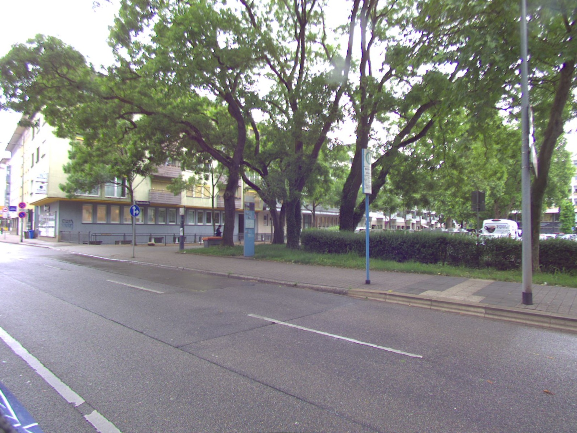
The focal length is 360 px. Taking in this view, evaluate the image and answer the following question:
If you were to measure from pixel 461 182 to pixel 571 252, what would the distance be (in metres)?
14.8

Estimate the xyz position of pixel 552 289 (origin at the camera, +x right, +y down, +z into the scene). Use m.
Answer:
(5.95, 1.59, 8.15)

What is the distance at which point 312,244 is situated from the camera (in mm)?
17241

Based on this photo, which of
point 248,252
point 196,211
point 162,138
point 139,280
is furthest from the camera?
point 196,211

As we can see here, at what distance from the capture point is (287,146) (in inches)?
818

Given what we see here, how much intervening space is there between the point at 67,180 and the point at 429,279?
1075 inches

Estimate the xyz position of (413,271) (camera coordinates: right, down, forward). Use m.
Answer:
(3.85, 1.66, 11.15)

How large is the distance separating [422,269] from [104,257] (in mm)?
15986

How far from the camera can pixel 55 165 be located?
30.8 m

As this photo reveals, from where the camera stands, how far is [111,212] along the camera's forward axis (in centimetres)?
3550

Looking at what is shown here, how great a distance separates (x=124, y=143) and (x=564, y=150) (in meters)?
52.6

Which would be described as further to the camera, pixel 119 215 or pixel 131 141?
pixel 119 215

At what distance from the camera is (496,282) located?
906cm

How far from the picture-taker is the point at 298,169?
65.3 feet

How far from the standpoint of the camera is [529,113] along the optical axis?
7.01 meters

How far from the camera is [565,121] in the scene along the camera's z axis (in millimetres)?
10918

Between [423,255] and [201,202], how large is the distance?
32884mm

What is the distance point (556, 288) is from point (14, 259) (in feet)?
68.7

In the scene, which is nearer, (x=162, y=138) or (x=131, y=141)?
(x=162, y=138)

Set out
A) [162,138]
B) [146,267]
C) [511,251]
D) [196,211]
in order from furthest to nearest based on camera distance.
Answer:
[196,211]
[162,138]
[146,267]
[511,251]

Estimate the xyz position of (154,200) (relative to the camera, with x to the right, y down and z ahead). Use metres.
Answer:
(-13.86, -1.61, 37.31)

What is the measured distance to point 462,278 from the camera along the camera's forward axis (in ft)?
32.5

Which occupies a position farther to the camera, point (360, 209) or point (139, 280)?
point (360, 209)
